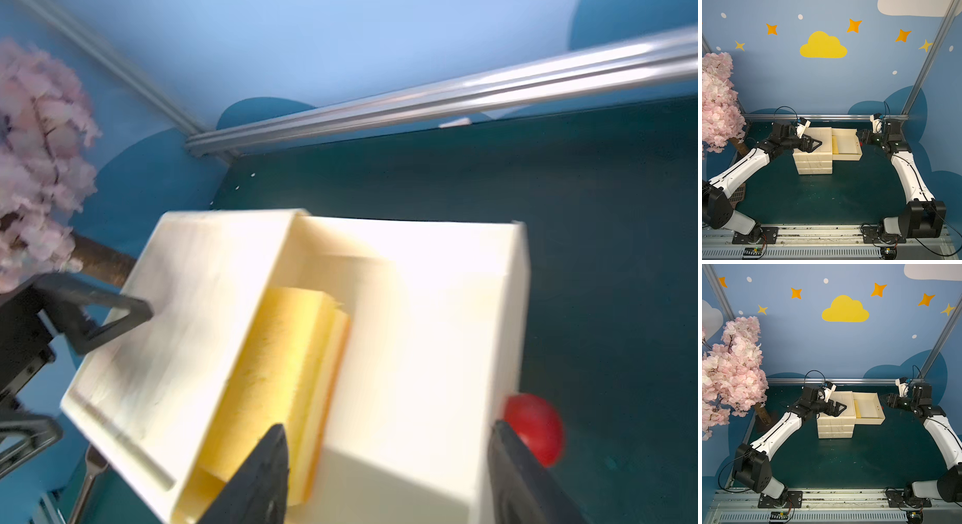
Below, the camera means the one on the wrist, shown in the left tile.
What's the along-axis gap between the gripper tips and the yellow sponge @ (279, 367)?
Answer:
4.4 inches from the fingertips.
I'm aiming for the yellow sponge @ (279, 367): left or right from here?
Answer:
Easy: left.
